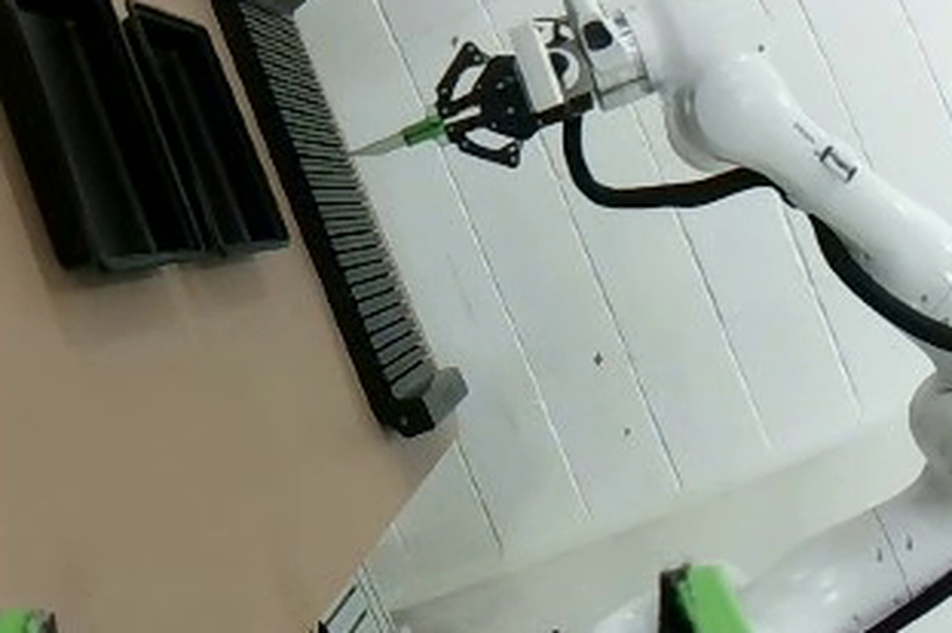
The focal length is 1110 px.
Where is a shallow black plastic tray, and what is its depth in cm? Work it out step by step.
Location: (197, 108)
Endpoints: (157, 10), (252, 249)
Size in the image = √((252 − 157)² + (249 − 10)²) = 257 px
Real size ≈ 18.5 cm
Depth = focal length × real size / size in the image = 1110 × 18.5 / 257 = 79.9 cm
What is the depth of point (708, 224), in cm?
204.0
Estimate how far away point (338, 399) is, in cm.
89.2
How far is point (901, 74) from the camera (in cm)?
197.0
